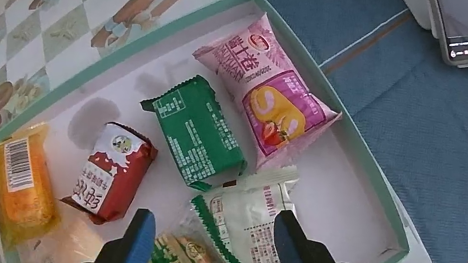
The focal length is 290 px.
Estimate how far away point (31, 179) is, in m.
0.196
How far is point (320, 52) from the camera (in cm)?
21.7
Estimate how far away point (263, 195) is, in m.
0.172
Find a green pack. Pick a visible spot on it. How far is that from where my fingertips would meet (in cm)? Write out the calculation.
Where the fingertips would meet: pixel (214, 218), depth ≈ 12.9 cm
Green pack: pixel (202, 145), depth ≈ 18.3 cm
Forward = object depth − fingertip depth = 18.3 − 12.9 = 5.4 cm
Right of the fingertips ≈ -0.7 cm
Down from the fingertips ≈ -3.3 cm
Distance = √(forward² + right² + down²) = √(5.4² + (-0.7)² + (-3.3)²) = 6.4 cm
